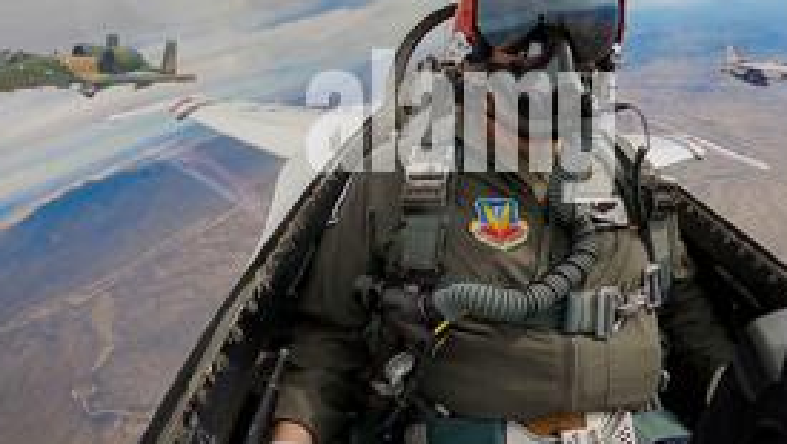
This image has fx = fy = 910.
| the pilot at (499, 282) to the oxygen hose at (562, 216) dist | 0.15 metres |
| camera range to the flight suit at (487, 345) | 1.33 metres |
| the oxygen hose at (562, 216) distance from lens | 1.42 metres |
